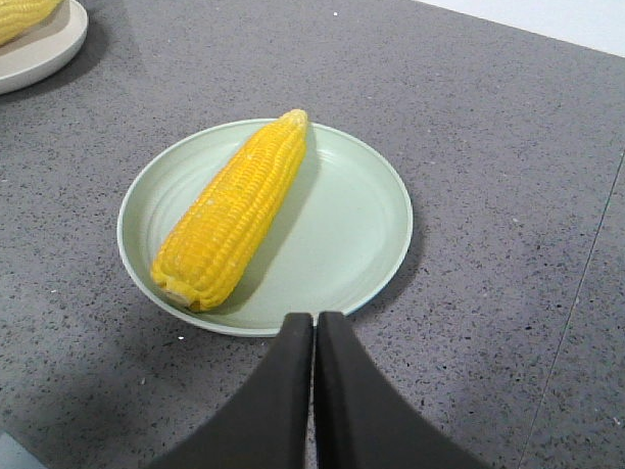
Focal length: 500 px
(1) Looking at this photo, what's the depth of the point at (156,247)? Measure in centimetres. Round it.
Solution: About 31 cm
(2) Depth estimate for the point at (210,334), please. Measure in centimetres. Round it.
Solution: About 29 cm
(3) From the point at (156,247), how far is the point at (280,459)? Measure in centimetres. Round it.
Solution: About 27 cm
(4) What is the Euclidean distance between the point at (210,334) and the point at (612,276)? Measure in centimetres. Round it.
Solution: About 25 cm
